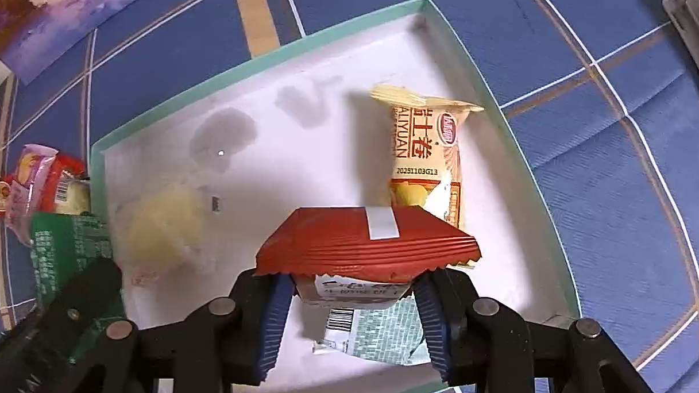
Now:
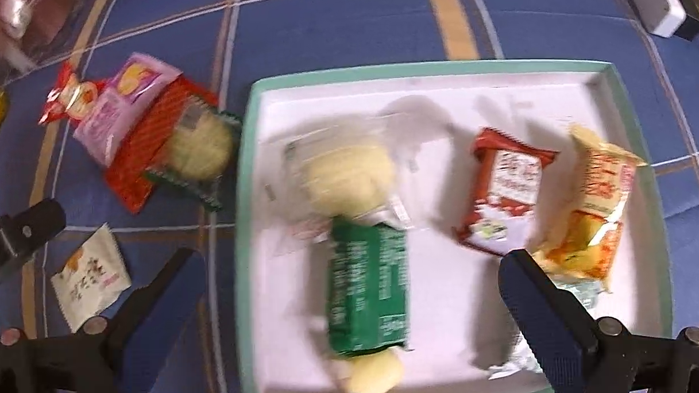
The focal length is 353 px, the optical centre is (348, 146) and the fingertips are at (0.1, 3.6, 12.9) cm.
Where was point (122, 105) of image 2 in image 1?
[24, 193]
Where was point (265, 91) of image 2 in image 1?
[103, 150]
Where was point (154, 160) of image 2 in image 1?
[51, 231]
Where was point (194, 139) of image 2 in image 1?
[68, 207]
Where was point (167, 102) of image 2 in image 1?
[53, 180]
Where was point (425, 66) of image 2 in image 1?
[222, 77]
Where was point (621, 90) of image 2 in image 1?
[446, 24]
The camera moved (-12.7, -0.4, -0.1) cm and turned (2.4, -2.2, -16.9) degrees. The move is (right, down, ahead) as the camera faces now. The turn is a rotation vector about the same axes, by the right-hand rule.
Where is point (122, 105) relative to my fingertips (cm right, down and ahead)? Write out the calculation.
In image 1: (24, 193)
Lens distortion: too large to triangulate
Depth by eye: about 25.2 cm
Right of the camera: about -19.0 cm
Down from the camera: about -3.5 cm
From the fingertips = (right, down, depth) - fingertips = (-19.0, -3.5, 25.2) - (0.1, 3.6, 12.9) = (-19.1, -7.1, 12.3) cm
Is that point where the fingertips would close? no
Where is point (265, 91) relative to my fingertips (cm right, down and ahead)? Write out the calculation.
In image 1: (103, 150)
Lens distortion: too large to triangulate
Depth by eye: about 25.1 cm
Right of the camera: about -6.1 cm
Down from the camera: about -4.1 cm
From the fingertips = (right, down, depth) - fingertips = (-6.1, -4.1, 25.1) - (0.1, 3.6, 12.9) = (-6.2, -7.7, 12.2) cm
Is that point where the fingertips would close? no
